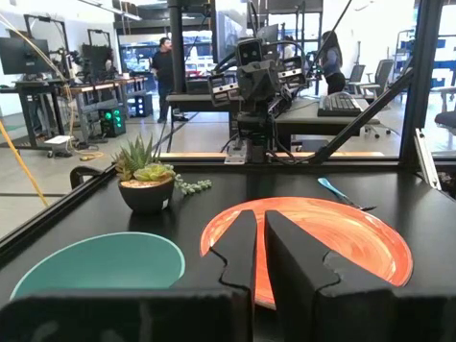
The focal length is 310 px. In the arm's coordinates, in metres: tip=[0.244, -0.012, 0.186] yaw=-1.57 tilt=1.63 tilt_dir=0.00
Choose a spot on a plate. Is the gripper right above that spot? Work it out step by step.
Plate: at (352, 232)
Spot straight below the gripper: below the picture
Gap right in the picture ~ 0.157 m
Gap up in the picture ~ 0.310 m
Picture right, in the arm's axes = (cos(yaw), sin(yaw)) = (cos(-1.57), sin(-1.57)) = (0.001, -1.000)
Picture up, in the arm's axes = (-sin(yaw), cos(yaw)) = (1.000, 0.001)
Move = gap right * picture right + gap up * picture up = 0.157 * (0.001, -1.000) + 0.310 * (1.000, 0.001) = (0.310, -0.157) m
Goal = tip + move = (0.244, -0.012) + (0.310, -0.157) = (0.554, -0.169) m
Distance to move = sqrt(0.310**2 + (-0.157)**2) = 0.347 m
Lined up (within 0.02 m)? 0.347 >= 0.02, so no
